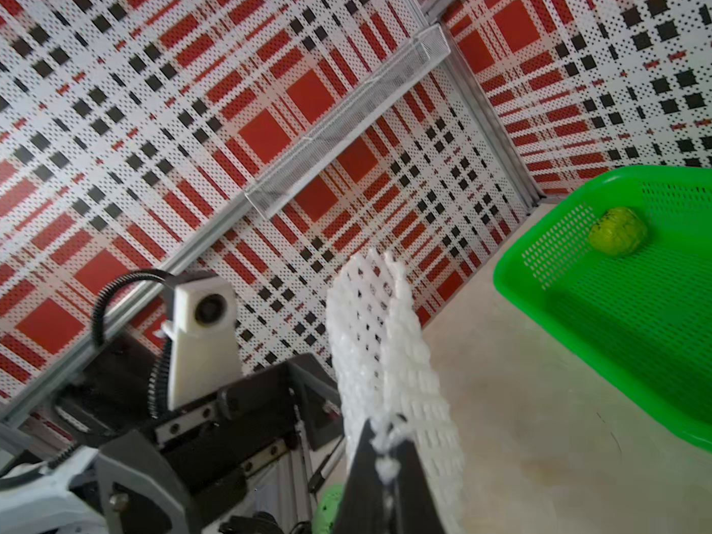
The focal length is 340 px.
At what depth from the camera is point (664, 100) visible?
1.485ft

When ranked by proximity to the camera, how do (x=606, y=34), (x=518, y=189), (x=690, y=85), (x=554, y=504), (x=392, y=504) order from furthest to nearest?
(x=518, y=189), (x=606, y=34), (x=690, y=85), (x=554, y=504), (x=392, y=504)

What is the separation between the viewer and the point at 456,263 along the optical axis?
0.807m

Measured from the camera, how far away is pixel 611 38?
0.446 meters

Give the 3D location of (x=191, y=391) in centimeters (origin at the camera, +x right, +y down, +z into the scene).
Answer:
(-11.1, 7.8, 24.4)

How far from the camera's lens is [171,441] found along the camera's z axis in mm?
224

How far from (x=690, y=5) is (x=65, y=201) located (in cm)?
92.2

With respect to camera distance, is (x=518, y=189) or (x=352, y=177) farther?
(x=518, y=189)

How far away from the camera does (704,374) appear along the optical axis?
331 mm

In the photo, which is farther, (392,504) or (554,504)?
(554,504)

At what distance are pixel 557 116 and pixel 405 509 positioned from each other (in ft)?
2.392

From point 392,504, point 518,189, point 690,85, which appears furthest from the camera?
point 518,189

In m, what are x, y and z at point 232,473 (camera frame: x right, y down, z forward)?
(-0.078, 0.124, 0.232)

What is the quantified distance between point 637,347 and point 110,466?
50.7 centimetres

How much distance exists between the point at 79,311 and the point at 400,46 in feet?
2.500

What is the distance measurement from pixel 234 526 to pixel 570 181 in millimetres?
811

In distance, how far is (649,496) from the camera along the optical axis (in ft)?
1.007

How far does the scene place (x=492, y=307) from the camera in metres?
0.623

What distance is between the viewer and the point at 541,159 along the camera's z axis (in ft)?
2.349

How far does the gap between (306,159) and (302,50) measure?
0.646 ft

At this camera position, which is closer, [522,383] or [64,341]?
[522,383]

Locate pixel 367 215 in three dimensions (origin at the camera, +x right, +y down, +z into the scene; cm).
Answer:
(2.8, -10.7, 73.2)

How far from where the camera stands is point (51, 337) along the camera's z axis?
24.79 inches
